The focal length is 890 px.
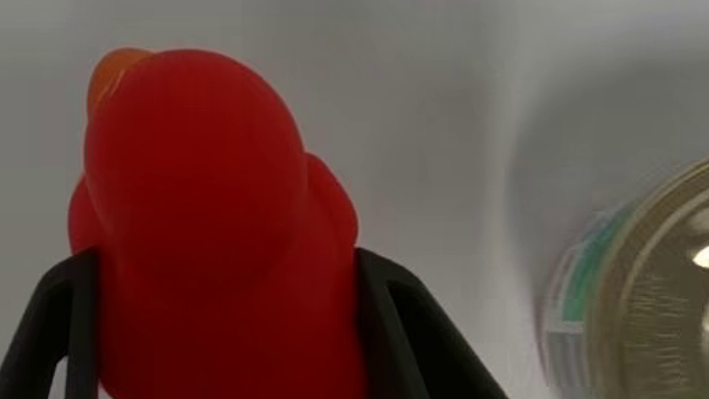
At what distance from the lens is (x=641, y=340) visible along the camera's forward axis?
0.155m

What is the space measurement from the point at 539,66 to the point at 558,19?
10 millimetres

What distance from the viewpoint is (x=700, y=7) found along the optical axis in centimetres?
20.0

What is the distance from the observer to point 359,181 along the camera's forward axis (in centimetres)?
19.0

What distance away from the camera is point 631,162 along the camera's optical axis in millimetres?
195

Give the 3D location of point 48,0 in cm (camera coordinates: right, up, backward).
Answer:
(-6.6, 4.3, -19.0)

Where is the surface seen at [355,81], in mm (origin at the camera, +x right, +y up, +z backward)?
(-1, 24, -193)

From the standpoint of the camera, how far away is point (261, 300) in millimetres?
106

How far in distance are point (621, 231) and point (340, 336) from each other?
0.208 feet

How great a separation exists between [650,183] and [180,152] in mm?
126

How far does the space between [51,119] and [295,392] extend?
0.105 metres

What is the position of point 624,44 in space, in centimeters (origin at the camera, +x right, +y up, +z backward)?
(5.2, 3.0, -19.8)

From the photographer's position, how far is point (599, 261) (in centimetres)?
15.9

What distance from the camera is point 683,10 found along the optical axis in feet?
0.656

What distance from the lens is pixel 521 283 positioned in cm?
19.0

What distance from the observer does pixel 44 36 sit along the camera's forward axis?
7.42 inches
